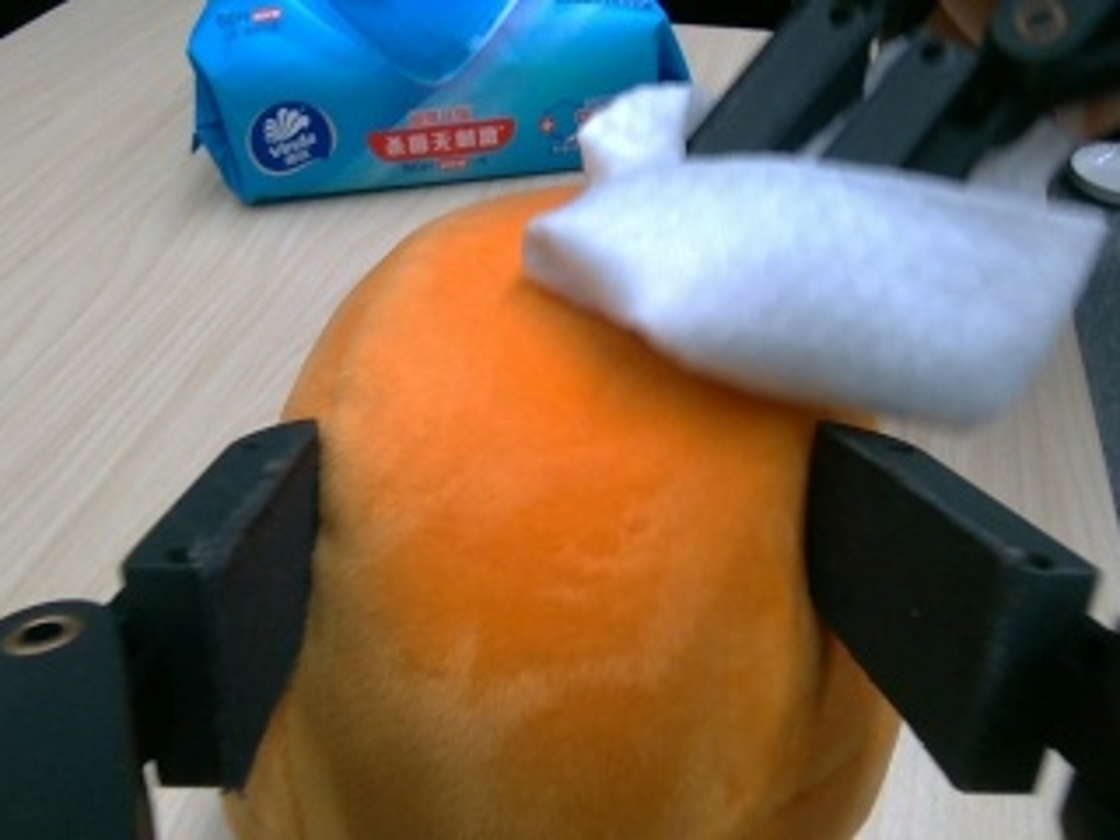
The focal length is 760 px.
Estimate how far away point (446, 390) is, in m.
0.086
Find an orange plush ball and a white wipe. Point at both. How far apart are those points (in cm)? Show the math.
Orange plush ball: at (575, 677), depth: about 7.6 cm
White wipe: at (859, 288), depth: about 7.7 cm
Gap in the image plane: about 4.9 cm
Depth gap = 7.7 - 7.6 = 0.1 cm
Distance = sqrt(gap in the image plane^2 + depth gap^2) = sqrt(4.9^2 + 0.1^2) = 4.9 cm
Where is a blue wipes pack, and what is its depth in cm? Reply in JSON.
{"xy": [365, 96], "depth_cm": 29.9}
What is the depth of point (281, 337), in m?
0.276
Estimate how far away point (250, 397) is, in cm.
25.8
